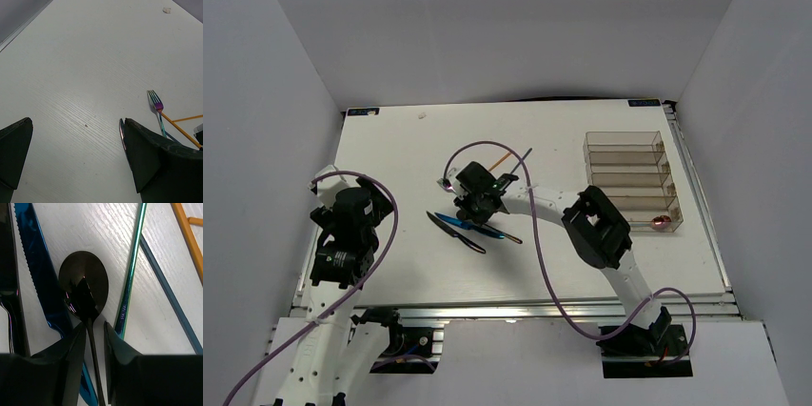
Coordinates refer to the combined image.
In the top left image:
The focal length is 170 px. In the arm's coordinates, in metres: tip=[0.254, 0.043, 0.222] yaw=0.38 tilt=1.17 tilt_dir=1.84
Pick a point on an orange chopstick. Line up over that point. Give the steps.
Orange chopstick: pixel (196, 116)
Going straight down, the gripper lands at: (56, 137)
Offset right in the picture ≈ 0.360 m
Offset up in the picture ≈ 0.061 m
Picture right, in the arm's axes = (cos(yaw), sin(yaw)) = (cos(0.38), sin(0.38)) = (0.929, 0.371)
Picture up, in the arm's axes = (-sin(yaw), cos(yaw)) = (-0.371, 0.929)
Move = offset right * picture right + offset up * picture up = 0.360 * (0.929, 0.371) + 0.061 * (-0.371, 0.929) = (0.312, 0.190) m
Target = tip + move = (0.254, 0.043) + (0.312, 0.190) = (0.566, 0.233) m
Length of the move = sqrt(0.312^2 + 0.190^2) = 0.365 m
Lined up already (within 0.02 m)? 0.365 >= 0.02, so no
